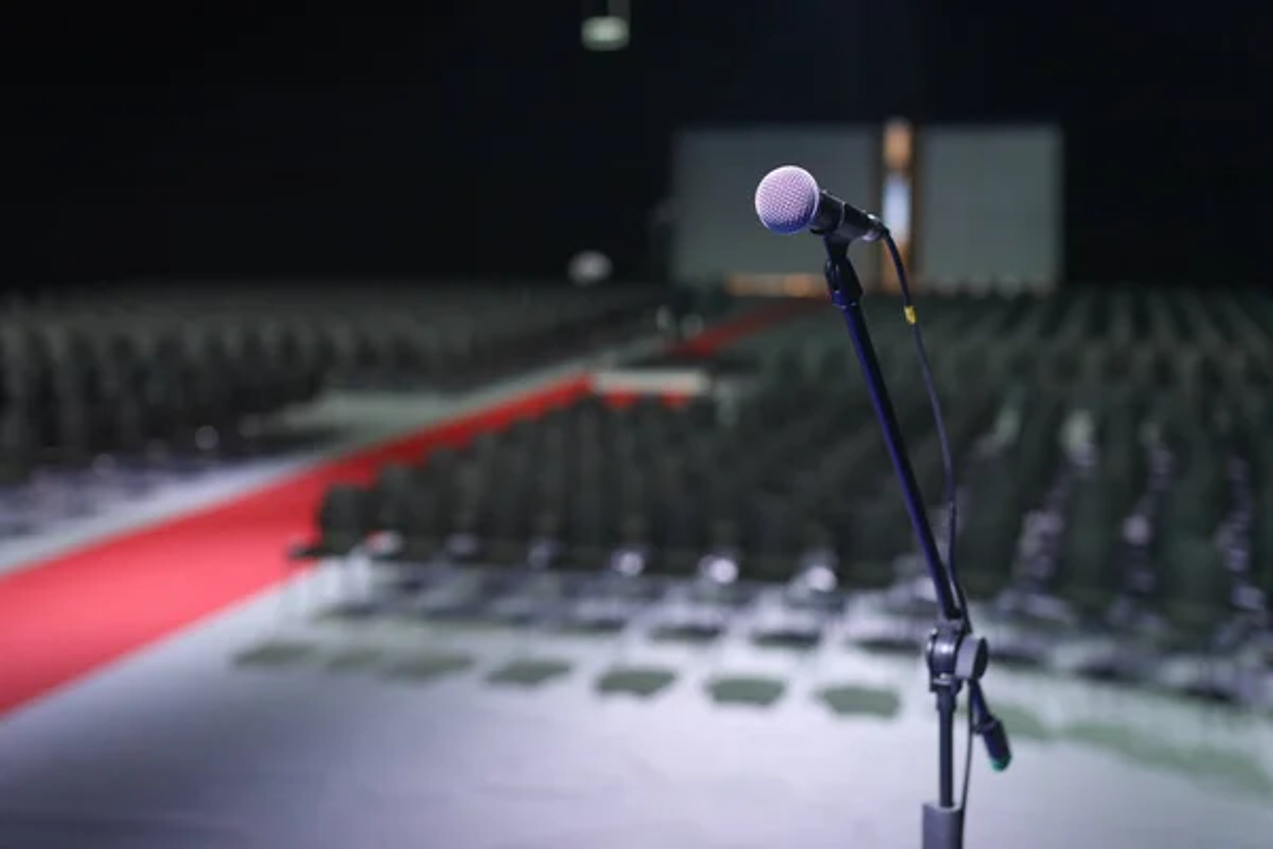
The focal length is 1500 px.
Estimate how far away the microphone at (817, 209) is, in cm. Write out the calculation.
Opposite edges: (771, 170), (876, 241)
True size across the line of sight ≈ 18.5 cm
Size in the image = √((876 − 771)² + (241 − 170)²) = 127 px
Distance from the camera = focal length × true size ÷ size in the image = 1500 × 18.5 ÷ 127 = 218.5 cm
